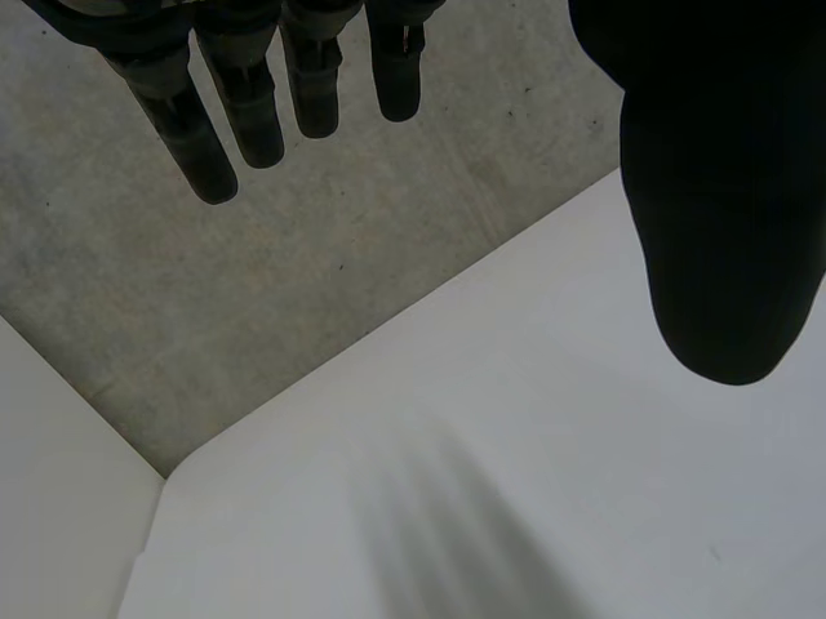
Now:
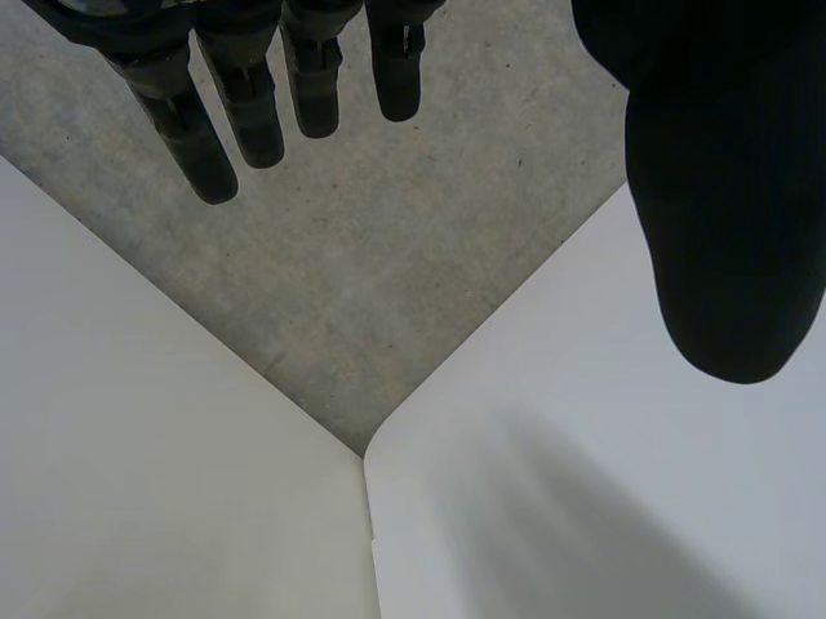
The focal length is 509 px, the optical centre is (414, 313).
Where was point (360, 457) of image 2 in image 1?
[164, 479]
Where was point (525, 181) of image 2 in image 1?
[344, 281]
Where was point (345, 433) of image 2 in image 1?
[156, 457]
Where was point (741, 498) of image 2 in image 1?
[333, 567]
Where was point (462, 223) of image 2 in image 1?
[286, 305]
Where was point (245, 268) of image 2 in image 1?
[90, 310]
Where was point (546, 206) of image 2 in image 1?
[358, 304]
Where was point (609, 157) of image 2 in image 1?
[414, 275]
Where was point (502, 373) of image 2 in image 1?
[279, 436]
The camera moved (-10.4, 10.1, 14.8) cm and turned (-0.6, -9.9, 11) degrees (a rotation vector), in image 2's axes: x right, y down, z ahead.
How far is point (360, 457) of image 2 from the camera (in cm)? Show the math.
Match in image 1: (164, 479)
Lens distortion: small
Without the rotation = (164, 479) rotated by (0.6, 9.9, -11) degrees = (298, 497)
Shift in x = 298 - 360 = -62 px
Pixels from centre = 298 - 414 = -116 px
Depth = (focal length * move right - pixels from centre * move ahead) / shift = (509 * (-10.4) - (-116) * 14.8) / (-62) = (-5293.6 - (-1716.8)) / (-62) = -3576.8 / (-62) = 57.7 cm
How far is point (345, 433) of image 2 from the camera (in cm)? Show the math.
Match in image 1: (156, 457)
Lens distortion: small
Without the rotation = (156, 457) rotated by (0.6, 9.9, -11) degrees = (287, 478)
Shift in x = 287 - 345 = -58 px
Pixels from centre = 287 - 414 = -127 px
Depth = (focal length * move right - pixels from centre * move ahead) / shift = (509 * (-10.4) - (-127) * 14.8) / (-58) = (-5293.6 - (-1879.6)) / (-58) = -3414 / (-58) = 58.9 cm
